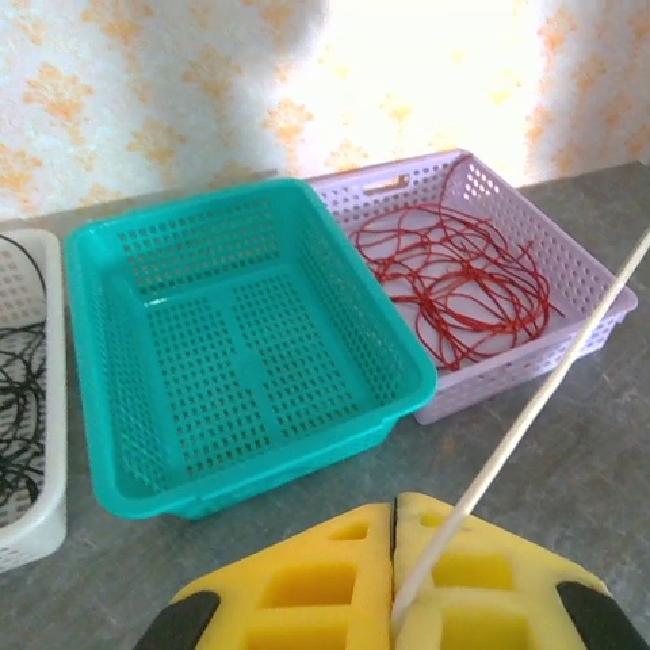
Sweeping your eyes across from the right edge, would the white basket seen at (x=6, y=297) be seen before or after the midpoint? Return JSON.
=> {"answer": "after"}
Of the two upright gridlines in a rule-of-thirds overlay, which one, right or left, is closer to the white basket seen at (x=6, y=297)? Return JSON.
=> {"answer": "left"}
